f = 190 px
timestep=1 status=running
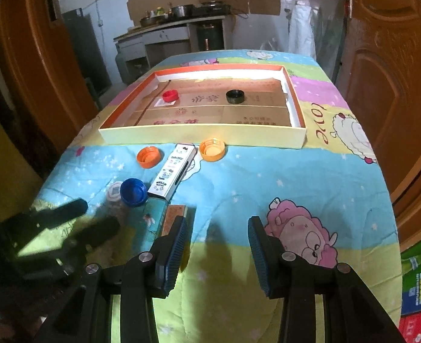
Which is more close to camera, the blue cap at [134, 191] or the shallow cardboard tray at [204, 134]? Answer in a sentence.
The blue cap at [134, 191] and the shallow cardboard tray at [204, 134] differ in depth, and the closer of them is the blue cap.
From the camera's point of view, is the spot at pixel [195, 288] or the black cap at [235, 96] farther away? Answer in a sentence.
Between the black cap at [235, 96] and the spot at pixel [195, 288], the greater distance from the camera belongs to the black cap at [235, 96].
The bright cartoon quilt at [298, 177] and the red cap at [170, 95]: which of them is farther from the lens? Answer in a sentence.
Measured from the camera, the farther of the bright cartoon quilt at [298, 177] and the red cap at [170, 95] is the red cap.
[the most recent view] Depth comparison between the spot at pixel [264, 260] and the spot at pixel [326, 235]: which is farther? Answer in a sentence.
Looking at the spot at pixel [264, 260] and the spot at pixel [326, 235], the one further back is the spot at pixel [326, 235].
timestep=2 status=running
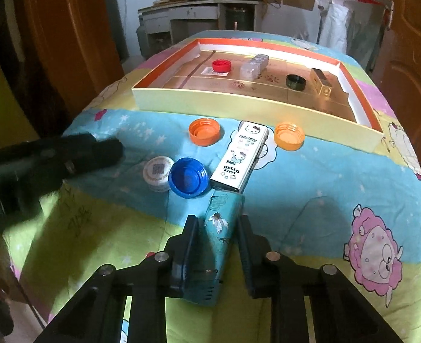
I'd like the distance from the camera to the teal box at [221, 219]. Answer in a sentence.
The camera is separated from the teal box at [221, 219] by 12.1 cm.
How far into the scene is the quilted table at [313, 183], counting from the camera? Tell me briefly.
The depth of the quilted table at [313, 183] is 14.2 cm.
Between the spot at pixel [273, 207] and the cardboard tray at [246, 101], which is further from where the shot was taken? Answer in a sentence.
Between the cardboard tray at [246, 101] and the spot at pixel [273, 207], the greater distance from the camera belongs to the cardboard tray at [246, 101].
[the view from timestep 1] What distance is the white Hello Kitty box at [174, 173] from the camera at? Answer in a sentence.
The range from the camera to the white Hello Kitty box at [174, 173] is 20.1 cm.
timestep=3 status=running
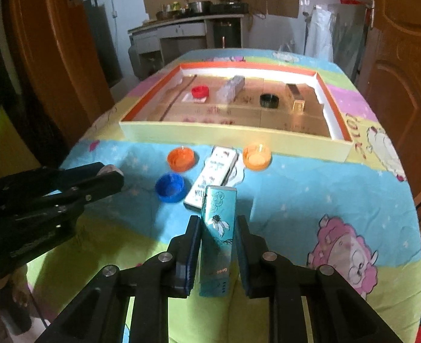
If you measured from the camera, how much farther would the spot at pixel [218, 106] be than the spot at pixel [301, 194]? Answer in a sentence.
Taking the spot at pixel [301, 194] as the reference, the spot at pixel [218, 106] is farther away by 10.8 cm.
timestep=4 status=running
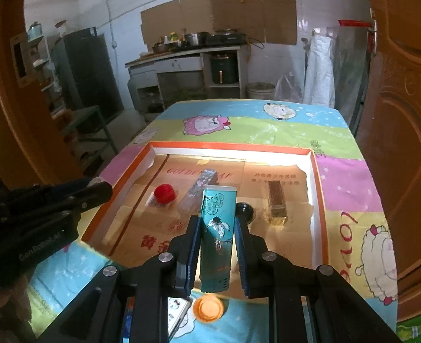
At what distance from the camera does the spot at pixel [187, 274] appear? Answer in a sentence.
Measured from the camera, the spot at pixel [187, 274] is 7.1 cm away.
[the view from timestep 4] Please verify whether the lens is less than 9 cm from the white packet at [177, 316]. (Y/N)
N.
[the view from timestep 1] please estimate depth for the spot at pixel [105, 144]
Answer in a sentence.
The spot at pixel [105, 144] appears at a camera distance of 27.9 cm.
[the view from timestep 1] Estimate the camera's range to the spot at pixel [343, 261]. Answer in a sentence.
Seen from the camera, the spot at pixel [343, 261] lies at a depth of 12.2 cm.
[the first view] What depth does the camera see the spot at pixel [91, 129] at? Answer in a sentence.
The camera is separated from the spot at pixel [91, 129] by 32.3 cm.
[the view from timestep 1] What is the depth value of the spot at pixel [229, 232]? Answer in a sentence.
From the lens, the spot at pixel [229, 232] is about 16.1 cm away.
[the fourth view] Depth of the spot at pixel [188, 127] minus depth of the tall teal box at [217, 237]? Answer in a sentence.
Taking the tall teal box at [217, 237] as the reference, the spot at pixel [188, 127] is farther away by 33.0 cm.
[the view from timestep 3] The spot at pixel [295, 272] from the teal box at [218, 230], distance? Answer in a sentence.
The Euclidean distance from the spot at pixel [295, 272] to the teal box at [218, 230] measures 6.0 cm.
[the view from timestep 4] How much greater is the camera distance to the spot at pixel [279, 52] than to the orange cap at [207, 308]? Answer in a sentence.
Relative to the camera, the spot at pixel [279, 52] is deeper than the orange cap at [207, 308] by 136.2 cm.
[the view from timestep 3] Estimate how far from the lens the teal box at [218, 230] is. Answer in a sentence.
The z-distance from the camera to the teal box at [218, 230] is 11.5 cm.
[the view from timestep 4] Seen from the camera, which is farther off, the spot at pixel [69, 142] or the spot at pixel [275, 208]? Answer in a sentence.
For the spot at pixel [69, 142] versus the spot at pixel [275, 208], the deeper object is the spot at pixel [69, 142].
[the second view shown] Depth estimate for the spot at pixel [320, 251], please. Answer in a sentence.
The camera is separated from the spot at pixel [320, 251] by 10.9 cm.
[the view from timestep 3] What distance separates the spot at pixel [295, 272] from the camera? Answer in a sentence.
Seen from the camera, the spot at pixel [295, 272] lies at a depth of 6.4 cm.
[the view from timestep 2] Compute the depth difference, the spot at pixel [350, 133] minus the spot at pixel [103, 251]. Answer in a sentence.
The distance from the camera to the spot at pixel [350, 133] minus the distance to the spot at pixel [103, 251] comes out to 3.0 cm.
